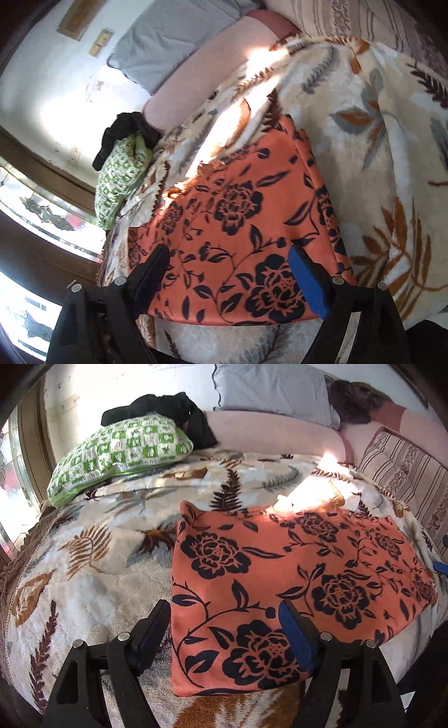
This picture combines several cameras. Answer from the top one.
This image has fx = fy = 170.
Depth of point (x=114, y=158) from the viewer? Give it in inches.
25.0 in
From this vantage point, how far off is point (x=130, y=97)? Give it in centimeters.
74.8 cm
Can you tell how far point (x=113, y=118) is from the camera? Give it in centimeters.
82.5 cm
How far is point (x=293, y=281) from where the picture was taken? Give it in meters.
0.132 m
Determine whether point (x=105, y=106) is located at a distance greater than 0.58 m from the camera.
yes
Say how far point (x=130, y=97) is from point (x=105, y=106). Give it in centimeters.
19.0 cm
